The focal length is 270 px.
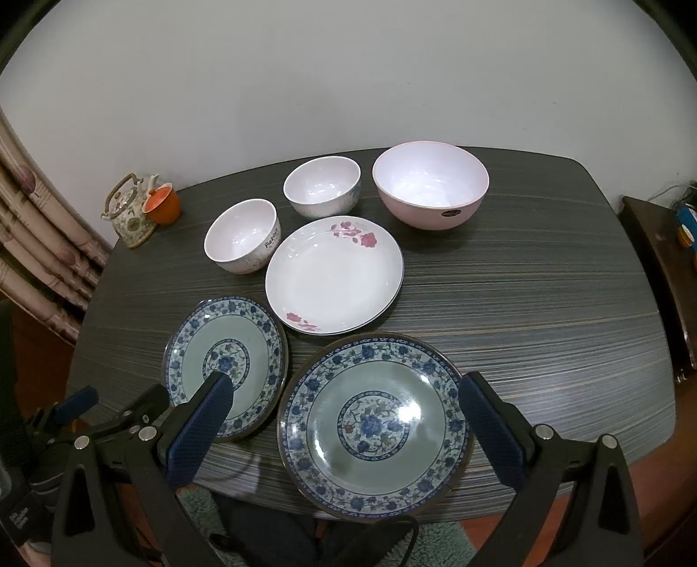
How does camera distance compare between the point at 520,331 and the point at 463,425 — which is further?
the point at 520,331

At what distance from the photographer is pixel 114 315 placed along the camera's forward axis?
1.295 ft

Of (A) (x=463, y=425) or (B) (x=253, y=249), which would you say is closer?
(A) (x=463, y=425)

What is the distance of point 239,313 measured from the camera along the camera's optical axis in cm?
33.3

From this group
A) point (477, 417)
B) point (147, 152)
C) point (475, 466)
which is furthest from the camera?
point (147, 152)

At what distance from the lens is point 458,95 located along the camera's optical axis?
366 mm

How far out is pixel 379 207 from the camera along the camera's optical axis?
1.302 ft

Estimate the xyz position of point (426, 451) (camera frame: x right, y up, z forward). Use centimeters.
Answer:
(7.3, -15.4, 21.2)

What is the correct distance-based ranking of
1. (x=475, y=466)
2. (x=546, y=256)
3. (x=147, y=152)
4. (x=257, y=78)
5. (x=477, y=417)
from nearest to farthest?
(x=477, y=417) < (x=475, y=466) < (x=546, y=256) < (x=257, y=78) < (x=147, y=152)

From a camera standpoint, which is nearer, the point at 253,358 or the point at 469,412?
the point at 469,412

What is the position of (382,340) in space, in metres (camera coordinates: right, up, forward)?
(0.034, -0.057, 0.271)

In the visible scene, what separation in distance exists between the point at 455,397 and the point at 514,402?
0.228 ft

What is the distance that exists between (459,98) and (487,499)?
56.5 cm

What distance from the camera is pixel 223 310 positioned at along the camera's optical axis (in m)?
0.338

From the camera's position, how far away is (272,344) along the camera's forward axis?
11.85 inches

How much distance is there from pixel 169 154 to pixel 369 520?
0.733 metres

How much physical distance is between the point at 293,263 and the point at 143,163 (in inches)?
20.93

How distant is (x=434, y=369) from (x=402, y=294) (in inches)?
3.85

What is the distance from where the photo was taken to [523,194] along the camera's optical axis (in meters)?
0.368

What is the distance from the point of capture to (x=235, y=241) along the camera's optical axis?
388 mm

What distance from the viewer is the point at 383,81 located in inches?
14.53

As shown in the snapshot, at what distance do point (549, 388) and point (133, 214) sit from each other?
2.498 feet

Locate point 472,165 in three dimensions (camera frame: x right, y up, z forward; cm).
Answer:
(16.3, 15.5, 31.2)
